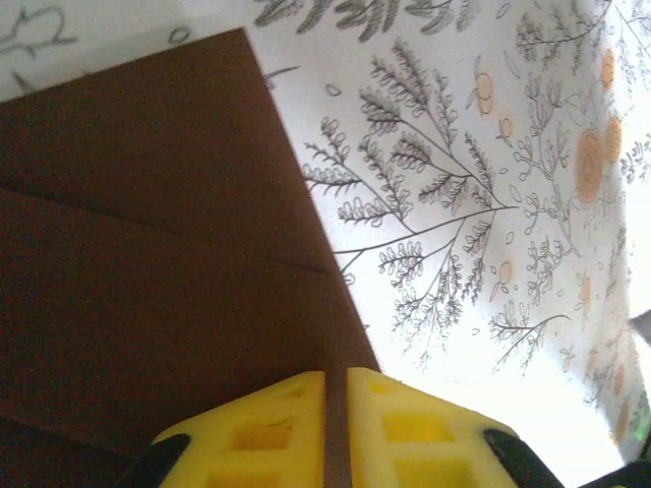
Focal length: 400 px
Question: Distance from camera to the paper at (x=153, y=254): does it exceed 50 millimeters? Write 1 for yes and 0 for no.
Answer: 1

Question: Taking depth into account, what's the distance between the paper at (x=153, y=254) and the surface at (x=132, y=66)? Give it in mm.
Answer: A string stretched from the paper at (x=153, y=254) to the surface at (x=132, y=66) would measure 32 millimeters.

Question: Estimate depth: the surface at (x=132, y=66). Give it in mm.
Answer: The surface at (x=132, y=66) has a depth from the camera of 65 millimeters.

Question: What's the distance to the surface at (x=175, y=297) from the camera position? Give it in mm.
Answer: The depth of the surface at (x=175, y=297) is 72 millimeters.

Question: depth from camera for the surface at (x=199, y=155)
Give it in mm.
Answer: The z-distance from the camera to the surface at (x=199, y=155) is 72 millimeters.

